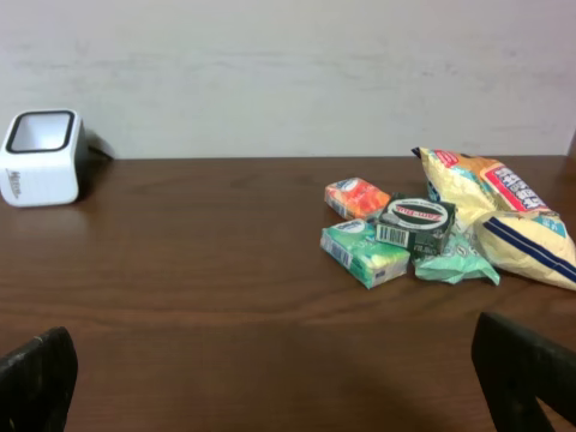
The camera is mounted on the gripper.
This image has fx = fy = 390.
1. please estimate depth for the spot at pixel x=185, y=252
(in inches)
About 15.7 in.
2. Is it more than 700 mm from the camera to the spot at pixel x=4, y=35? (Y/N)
N.
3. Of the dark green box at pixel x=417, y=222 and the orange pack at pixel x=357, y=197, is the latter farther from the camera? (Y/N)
Y.
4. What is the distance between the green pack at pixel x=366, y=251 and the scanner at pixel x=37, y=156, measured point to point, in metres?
About 0.374 m.
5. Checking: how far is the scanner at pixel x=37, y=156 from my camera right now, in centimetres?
About 42.1 cm.
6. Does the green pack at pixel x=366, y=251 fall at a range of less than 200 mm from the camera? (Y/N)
N.
